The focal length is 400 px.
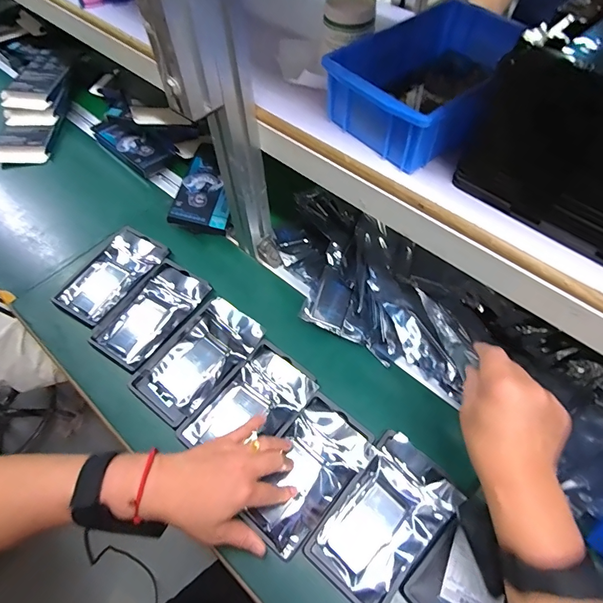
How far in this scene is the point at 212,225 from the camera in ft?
2.058

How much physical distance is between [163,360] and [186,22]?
1.228ft

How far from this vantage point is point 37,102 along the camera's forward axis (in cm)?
78.6

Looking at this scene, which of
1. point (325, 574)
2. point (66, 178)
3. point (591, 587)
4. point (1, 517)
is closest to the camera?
point (591, 587)

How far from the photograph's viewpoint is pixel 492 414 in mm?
320

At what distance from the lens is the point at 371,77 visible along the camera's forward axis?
42.7 centimetres

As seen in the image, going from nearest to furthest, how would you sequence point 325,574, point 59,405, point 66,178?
point 325,574 < point 66,178 < point 59,405

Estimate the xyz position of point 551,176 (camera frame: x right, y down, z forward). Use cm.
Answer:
(19.4, -9.7, 31.1)

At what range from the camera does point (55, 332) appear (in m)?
0.555

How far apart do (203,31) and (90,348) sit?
15.66 inches

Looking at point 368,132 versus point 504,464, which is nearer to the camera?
point 504,464

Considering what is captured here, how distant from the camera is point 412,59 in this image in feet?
1.482

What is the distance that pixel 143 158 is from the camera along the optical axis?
71.0cm

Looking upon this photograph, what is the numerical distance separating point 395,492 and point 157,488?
0.816 ft

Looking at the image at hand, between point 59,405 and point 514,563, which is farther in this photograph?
point 59,405

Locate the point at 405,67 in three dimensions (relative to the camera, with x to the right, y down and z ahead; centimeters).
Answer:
(11.8, -26.4, 45.3)

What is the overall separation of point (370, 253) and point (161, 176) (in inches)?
16.41

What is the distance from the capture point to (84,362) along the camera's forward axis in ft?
1.724

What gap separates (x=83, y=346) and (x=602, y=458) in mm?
617

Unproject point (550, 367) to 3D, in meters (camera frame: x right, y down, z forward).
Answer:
(0.297, 0.078, 0.478)

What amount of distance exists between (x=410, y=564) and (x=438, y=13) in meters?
0.574

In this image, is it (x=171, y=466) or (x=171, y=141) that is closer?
(x=171, y=466)

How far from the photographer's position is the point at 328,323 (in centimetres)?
53.1
